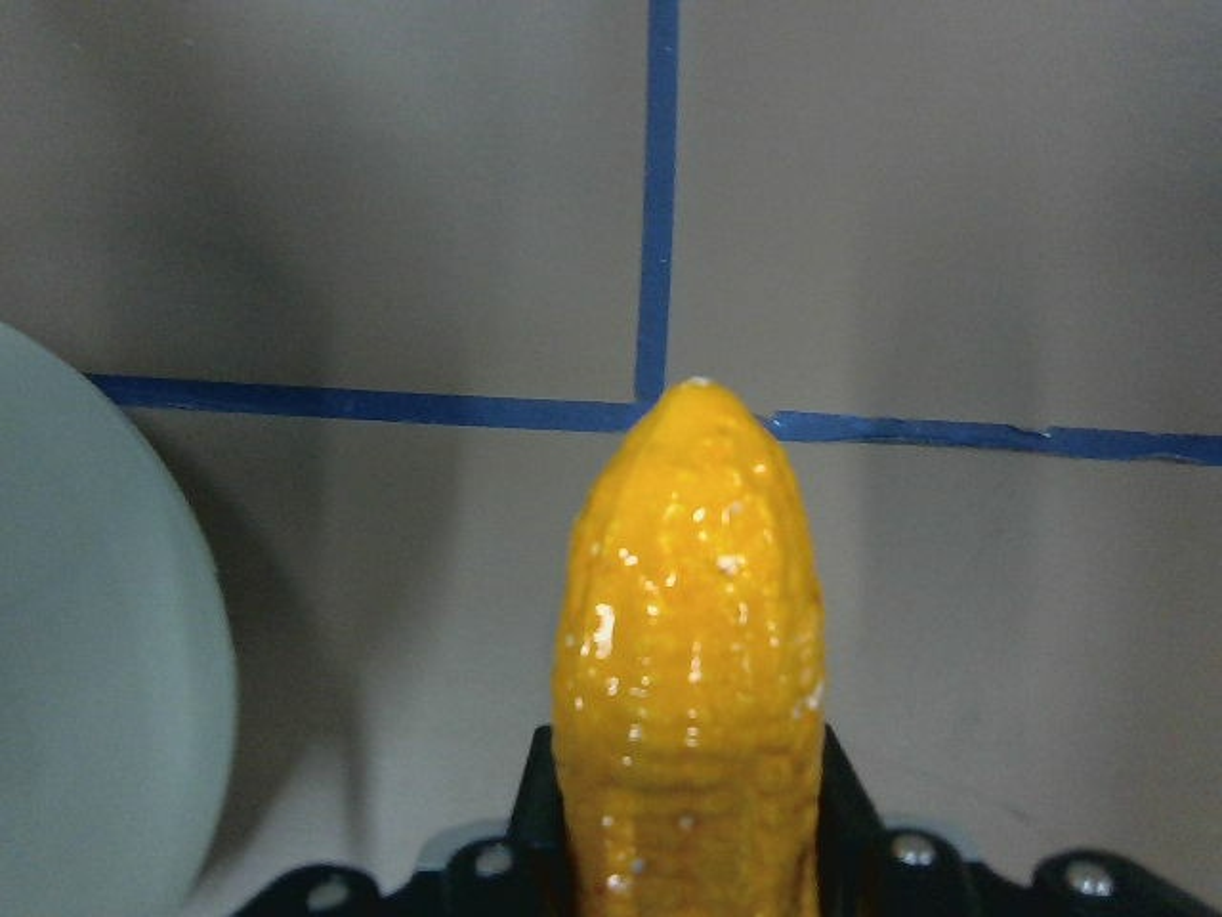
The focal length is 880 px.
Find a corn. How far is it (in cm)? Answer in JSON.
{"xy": [690, 639], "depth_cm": 11.5}
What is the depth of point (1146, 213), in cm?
28.3
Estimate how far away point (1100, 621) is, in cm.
28.7
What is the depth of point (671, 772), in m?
0.114
